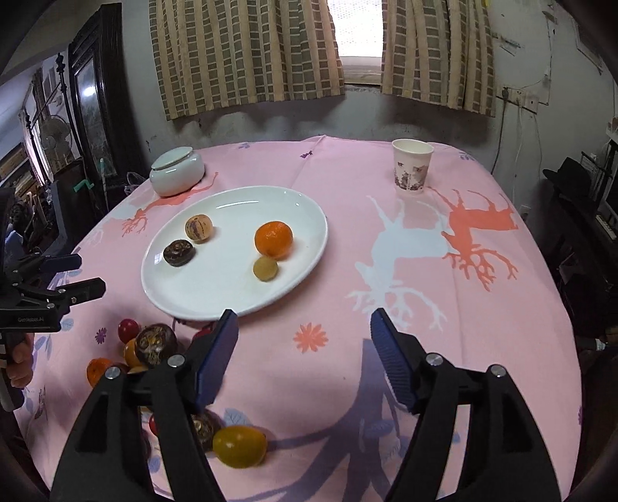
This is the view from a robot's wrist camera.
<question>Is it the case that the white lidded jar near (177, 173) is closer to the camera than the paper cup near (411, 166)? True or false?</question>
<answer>false</answer>
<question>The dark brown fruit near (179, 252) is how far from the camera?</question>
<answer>around 29cm</answer>
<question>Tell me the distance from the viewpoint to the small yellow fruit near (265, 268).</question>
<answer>around 26cm</answer>
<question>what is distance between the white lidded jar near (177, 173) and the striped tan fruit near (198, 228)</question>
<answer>around 23cm</answer>
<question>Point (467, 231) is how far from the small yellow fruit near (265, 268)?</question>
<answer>around 28cm</answer>
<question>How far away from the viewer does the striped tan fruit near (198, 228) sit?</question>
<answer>around 31cm</answer>
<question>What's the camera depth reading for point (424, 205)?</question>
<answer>around 34cm</answer>
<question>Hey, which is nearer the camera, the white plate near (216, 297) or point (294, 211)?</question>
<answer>the white plate near (216, 297)</answer>
